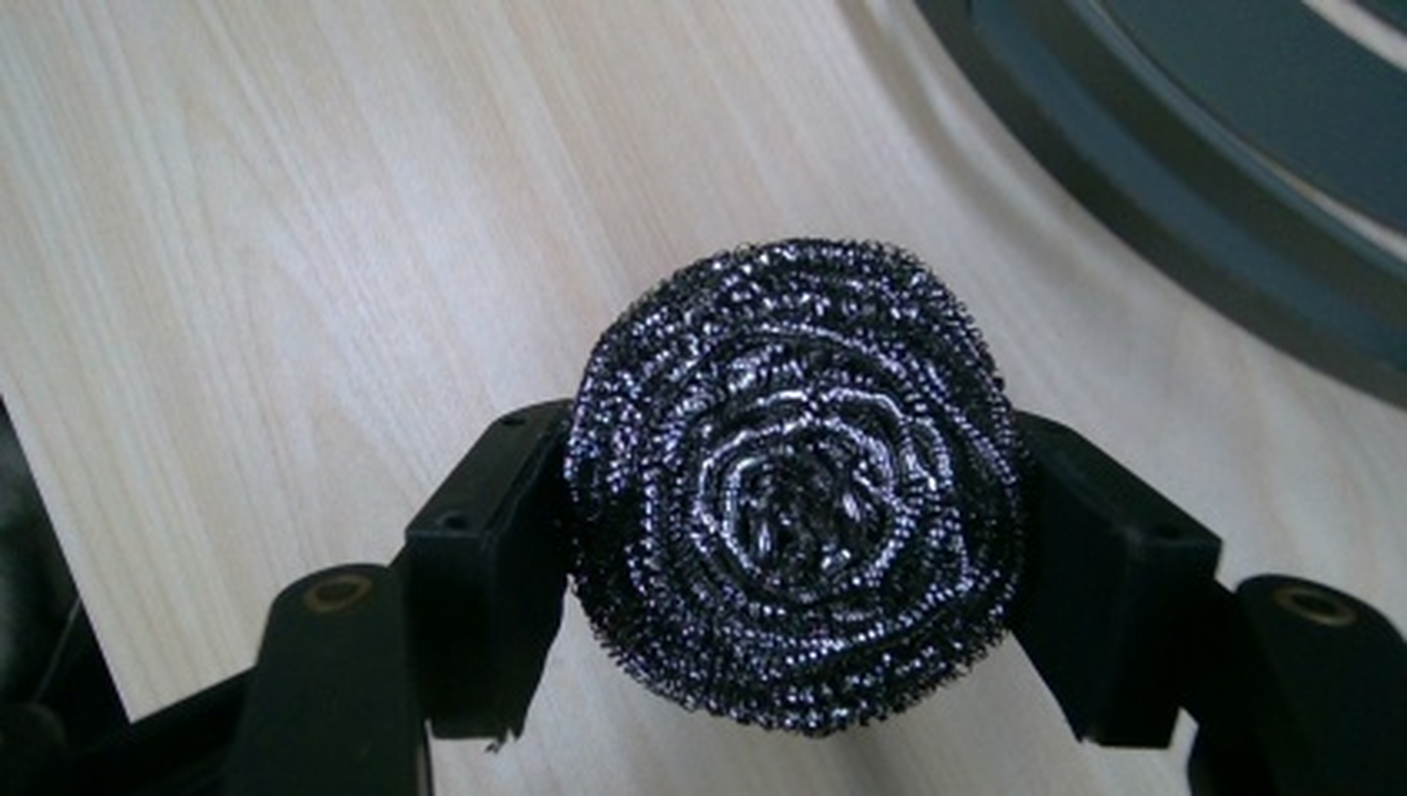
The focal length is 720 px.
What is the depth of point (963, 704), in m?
0.15
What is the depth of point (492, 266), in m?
0.17
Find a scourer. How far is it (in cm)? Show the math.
Position in the image: (794, 442)
Opposite edges: (786, 727), (801, 239)
Apparent span = sqrt((801 - 786)**2 + (727 - 239)**2) = 488 px
True span ~ 4.7 cm
Depth = focal length * true span / apparent span = 720 * 4.7 / 488 = 6.9 cm
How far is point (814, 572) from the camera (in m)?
0.07
